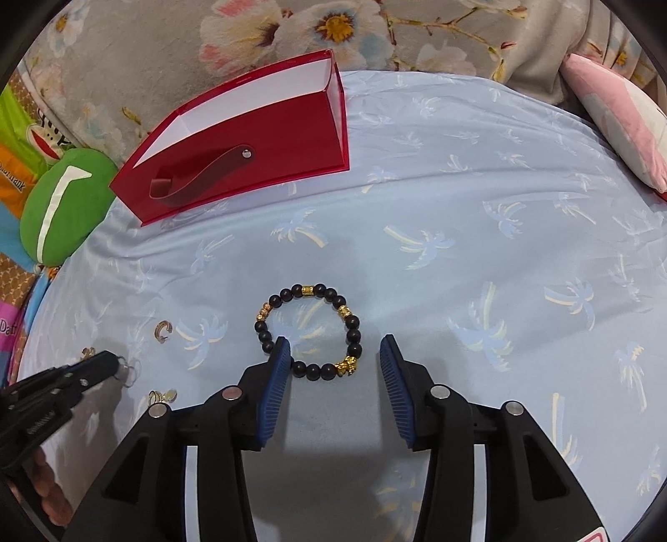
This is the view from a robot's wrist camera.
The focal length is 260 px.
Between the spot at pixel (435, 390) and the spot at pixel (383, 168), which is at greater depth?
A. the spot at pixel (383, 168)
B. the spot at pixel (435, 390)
A
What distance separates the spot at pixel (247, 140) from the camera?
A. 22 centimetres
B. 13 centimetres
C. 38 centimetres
A
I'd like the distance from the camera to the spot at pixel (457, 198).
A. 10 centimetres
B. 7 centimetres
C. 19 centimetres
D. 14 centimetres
C
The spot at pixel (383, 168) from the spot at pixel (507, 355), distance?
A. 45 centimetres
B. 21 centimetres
B
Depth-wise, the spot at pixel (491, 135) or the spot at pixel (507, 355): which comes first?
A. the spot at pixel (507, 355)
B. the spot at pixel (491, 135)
A
